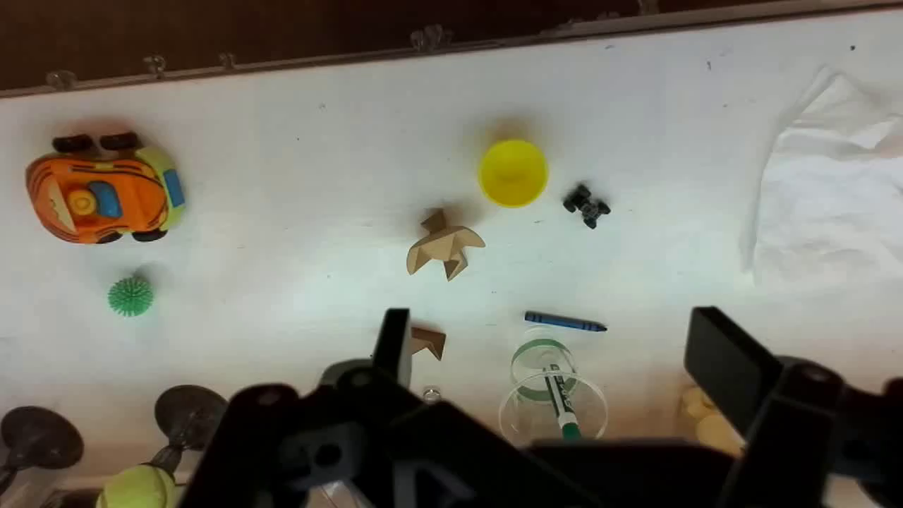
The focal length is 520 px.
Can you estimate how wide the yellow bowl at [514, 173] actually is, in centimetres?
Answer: 6.1 centimetres
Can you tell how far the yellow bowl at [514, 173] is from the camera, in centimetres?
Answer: 45.4 centimetres
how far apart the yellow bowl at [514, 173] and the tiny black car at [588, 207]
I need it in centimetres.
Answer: 7.7 centimetres
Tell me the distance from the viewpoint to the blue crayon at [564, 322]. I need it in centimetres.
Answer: 53.1 centimetres
